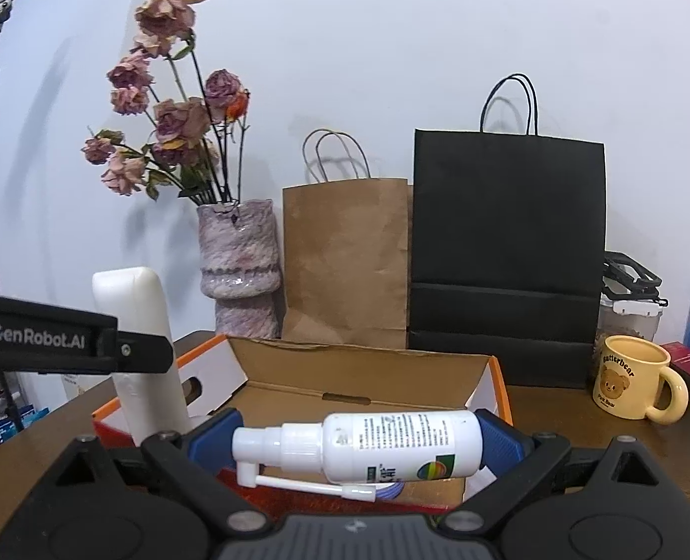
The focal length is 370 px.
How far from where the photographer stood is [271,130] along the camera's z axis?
61.1 centimetres

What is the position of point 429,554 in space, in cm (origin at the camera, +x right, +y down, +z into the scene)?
(1.2, 4.0, 4.2)

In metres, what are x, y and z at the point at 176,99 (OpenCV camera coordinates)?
(-0.351, -0.389, 0.655)

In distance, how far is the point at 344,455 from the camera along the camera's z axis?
0.366ft

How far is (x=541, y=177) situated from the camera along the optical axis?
0.399 meters

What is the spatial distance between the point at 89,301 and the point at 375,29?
3.156ft

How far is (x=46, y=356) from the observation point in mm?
80

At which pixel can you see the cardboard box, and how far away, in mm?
(356, 364), 411 mm

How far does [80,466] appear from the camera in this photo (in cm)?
6.4

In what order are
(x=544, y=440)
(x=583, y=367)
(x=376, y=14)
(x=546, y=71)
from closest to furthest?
(x=544, y=440), (x=583, y=367), (x=546, y=71), (x=376, y=14)

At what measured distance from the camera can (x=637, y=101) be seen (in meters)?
0.407

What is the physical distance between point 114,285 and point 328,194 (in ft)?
1.377

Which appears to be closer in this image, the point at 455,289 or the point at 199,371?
the point at 199,371

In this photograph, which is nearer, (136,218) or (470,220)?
(470,220)

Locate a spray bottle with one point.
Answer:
[386, 446]

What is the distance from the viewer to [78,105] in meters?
0.758

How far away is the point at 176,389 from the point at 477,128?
527 millimetres

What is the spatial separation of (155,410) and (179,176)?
47.4 centimetres

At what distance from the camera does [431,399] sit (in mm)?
393
